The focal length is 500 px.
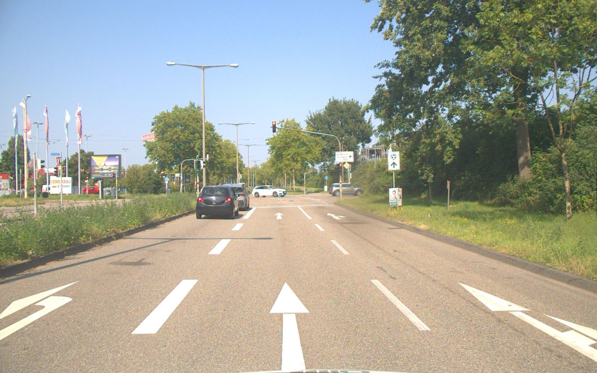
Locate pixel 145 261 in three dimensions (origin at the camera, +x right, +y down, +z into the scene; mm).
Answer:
(-3176, 1502, 10096)

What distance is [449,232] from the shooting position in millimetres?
14491

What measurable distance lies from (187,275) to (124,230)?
23.4ft

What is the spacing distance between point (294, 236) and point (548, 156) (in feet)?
43.0

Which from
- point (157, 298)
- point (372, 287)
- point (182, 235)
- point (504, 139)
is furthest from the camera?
point (504, 139)

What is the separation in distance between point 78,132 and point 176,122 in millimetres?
13686

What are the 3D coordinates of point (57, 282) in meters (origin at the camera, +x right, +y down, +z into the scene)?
(-3.88, 1.49, 7.93)

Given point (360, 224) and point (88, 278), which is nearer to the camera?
point (88, 278)

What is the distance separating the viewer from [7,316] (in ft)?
19.1

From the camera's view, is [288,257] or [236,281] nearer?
[236,281]

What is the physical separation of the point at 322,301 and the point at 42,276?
503 cm

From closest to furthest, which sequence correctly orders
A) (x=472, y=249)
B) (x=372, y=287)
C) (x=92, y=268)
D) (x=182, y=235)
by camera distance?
(x=372, y=287), (x=92, y=268), (x=472, y=249), (x=182, y=235)

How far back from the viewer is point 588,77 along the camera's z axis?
1458 centimetres

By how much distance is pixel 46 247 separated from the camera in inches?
390

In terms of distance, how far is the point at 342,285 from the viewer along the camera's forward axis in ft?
26.0

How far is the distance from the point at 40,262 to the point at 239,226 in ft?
32.5

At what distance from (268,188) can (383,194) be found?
2429cm

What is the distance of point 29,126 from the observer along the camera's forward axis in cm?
6193

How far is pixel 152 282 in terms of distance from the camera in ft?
26.5

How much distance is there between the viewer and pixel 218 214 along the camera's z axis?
72.6 feet

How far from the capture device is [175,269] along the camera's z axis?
30.2 ft

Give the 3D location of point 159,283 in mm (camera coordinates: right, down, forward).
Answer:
(-2275, 1510, 7954)

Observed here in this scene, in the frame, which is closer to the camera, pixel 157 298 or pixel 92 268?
pixel 157 298
